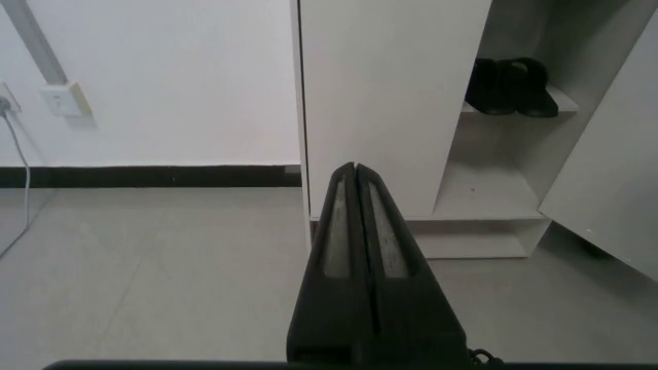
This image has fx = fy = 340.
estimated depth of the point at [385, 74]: 514 mm.
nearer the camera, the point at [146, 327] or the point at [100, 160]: The point at [146, 327].
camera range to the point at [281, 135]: 922 mm.
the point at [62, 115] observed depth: 848 mm.
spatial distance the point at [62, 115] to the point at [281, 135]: 548 mm.
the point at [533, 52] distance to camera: 786 mm.
